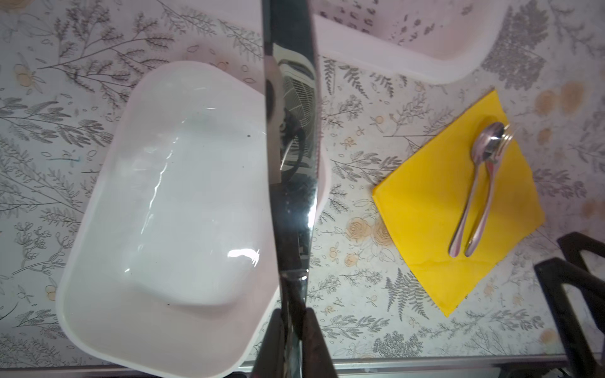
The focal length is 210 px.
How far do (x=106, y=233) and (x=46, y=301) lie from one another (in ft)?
0.442

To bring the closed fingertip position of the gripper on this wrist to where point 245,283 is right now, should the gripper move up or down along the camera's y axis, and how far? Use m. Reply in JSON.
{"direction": "down", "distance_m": 0.046}

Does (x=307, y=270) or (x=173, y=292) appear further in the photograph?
(x=173, y=292)

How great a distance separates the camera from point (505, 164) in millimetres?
275

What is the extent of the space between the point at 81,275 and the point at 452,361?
48.6 centimetres

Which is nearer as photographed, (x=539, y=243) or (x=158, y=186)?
(x=158, y=186)

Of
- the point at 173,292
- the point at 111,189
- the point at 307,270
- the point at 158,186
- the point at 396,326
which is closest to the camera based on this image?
the point at 307,270

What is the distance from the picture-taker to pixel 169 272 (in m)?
0.240

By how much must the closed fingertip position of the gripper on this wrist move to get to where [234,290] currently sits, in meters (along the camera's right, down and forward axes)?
(-0.071, 0.054, 0.162)

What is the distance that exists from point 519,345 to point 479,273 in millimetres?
167

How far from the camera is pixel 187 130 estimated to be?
0.216 meters

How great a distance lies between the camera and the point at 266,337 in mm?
75

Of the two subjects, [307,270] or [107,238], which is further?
[107,238]

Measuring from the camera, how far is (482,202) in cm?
28.0

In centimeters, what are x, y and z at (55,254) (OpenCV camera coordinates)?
(-25.0, 5.4, 22.1)

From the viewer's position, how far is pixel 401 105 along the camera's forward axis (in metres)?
0.244

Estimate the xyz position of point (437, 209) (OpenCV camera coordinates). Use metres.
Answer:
(0.186, 0.014, 0.273)

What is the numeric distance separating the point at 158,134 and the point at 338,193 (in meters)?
0.195

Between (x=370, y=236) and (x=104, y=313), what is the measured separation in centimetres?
28.8

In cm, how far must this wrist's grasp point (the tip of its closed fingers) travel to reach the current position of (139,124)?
16.9

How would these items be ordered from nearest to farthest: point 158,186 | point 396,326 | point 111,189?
point 111,189
point 158,186
point 396,326

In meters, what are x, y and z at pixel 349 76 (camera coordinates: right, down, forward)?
(0.061, -0.124, 0.230)

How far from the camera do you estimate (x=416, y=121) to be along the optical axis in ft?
0.820

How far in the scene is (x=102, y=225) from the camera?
175mm

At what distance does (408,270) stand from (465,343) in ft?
0.545

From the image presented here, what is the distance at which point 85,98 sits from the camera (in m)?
0.200

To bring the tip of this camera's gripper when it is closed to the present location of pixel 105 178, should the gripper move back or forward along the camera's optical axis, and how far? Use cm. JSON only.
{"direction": "forward", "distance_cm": 6.1}
